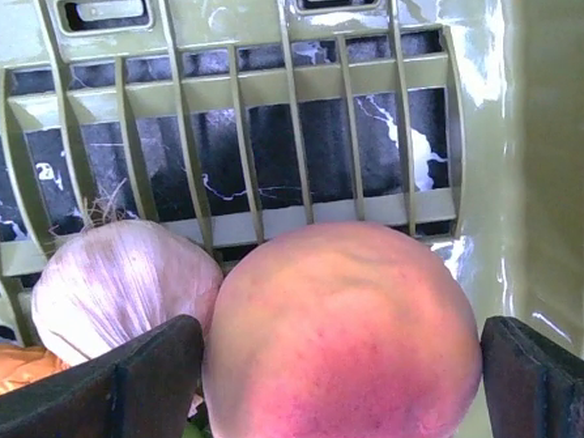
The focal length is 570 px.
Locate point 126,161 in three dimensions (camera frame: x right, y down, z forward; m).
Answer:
(-0.049, -0.017, 0.179)

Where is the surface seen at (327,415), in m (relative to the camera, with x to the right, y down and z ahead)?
(0.008, 0.041, 0.116)

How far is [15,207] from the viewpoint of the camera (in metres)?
0.19

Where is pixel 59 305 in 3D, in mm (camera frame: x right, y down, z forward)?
(-57, 22, 149)

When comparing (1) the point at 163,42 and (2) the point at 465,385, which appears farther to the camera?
(1) the point at 163,42

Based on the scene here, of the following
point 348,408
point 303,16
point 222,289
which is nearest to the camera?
point 348,408

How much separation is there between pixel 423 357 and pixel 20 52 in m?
0.14

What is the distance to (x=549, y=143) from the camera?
0.16 meters

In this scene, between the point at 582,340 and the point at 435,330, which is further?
the point at 582,340

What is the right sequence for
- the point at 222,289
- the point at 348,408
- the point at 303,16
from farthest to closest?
the point at 303,16, the point at 222,289, the point at 348,408

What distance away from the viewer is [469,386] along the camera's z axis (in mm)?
125

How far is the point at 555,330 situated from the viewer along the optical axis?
0.562ft

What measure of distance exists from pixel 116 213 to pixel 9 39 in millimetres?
56

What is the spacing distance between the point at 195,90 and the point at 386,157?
62mm

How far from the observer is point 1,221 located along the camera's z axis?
0.622ft

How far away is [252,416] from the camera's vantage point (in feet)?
0.40

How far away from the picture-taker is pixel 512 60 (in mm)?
173

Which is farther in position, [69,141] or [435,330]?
[69,141]

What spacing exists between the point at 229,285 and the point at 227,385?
27 millimetres

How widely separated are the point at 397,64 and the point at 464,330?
8.6 centimetres

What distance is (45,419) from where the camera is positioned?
0.269 feet

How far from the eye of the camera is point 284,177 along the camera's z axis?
186mm

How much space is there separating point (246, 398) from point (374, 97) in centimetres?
10.2
